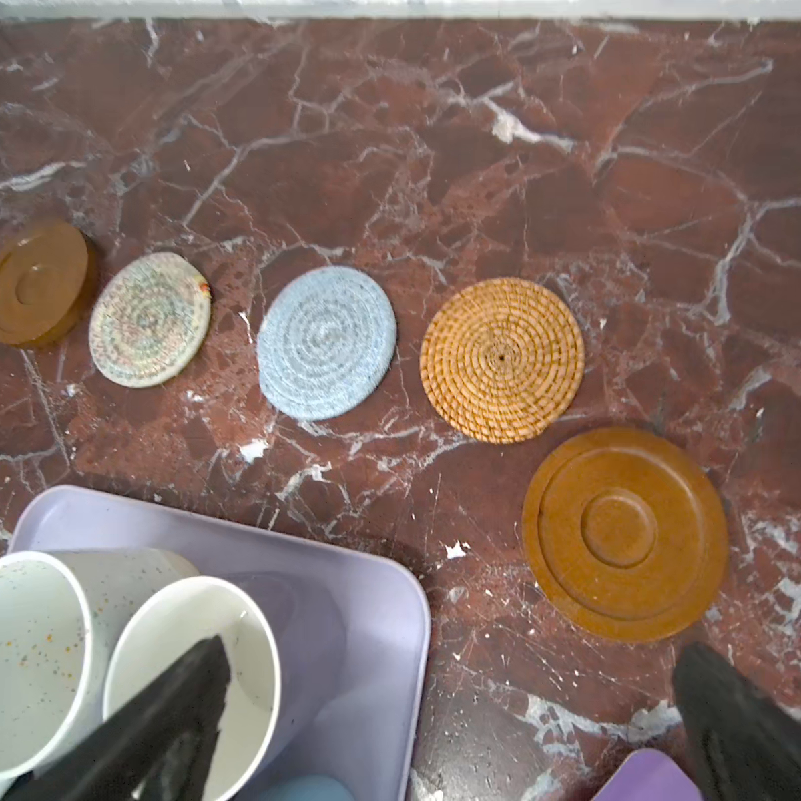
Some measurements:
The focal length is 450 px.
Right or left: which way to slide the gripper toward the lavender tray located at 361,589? Left, I think.
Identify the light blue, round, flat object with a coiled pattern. It is a round coaster made of coiled, fabric-like material.
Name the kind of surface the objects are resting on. A reddish-brown marble-patterned surface with white veins
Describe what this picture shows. Five round coasters, some woven and some solid brown, lie in a curved row near a lavender tray holding cups, with dark gripper fingers at the bottom of the view.
